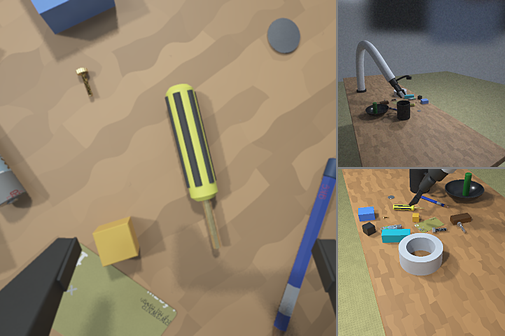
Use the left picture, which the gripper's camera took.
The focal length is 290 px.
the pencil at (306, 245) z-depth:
197 mm.
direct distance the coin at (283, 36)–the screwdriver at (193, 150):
110 mm.
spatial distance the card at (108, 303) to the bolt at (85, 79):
149 mm.
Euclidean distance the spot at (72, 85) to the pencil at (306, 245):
196 mm.
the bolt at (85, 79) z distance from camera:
191 mm.
